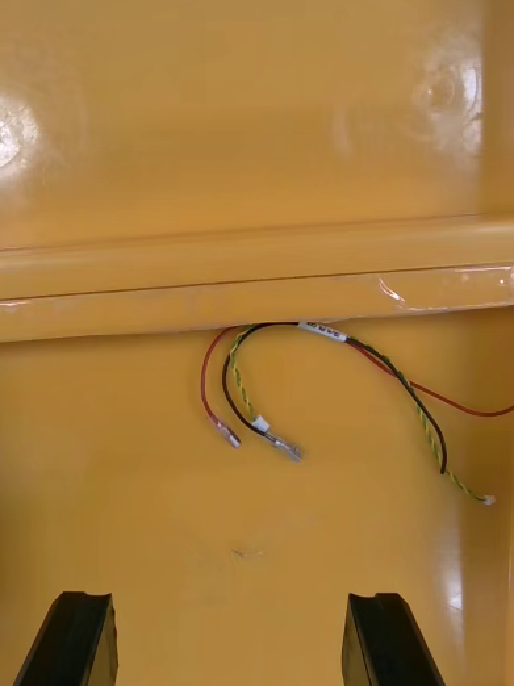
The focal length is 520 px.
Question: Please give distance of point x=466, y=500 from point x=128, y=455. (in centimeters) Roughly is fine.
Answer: Around 18 centimeters.

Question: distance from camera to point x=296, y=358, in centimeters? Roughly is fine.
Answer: Around 26 centimeters.

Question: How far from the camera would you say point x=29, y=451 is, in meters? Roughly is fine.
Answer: Around 0.26 meters.

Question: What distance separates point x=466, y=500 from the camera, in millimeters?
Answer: Around 276 millimeters.

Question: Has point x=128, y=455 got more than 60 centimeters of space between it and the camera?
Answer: No.

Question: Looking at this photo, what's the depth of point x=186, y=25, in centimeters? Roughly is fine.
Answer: Around 23 centimeters.

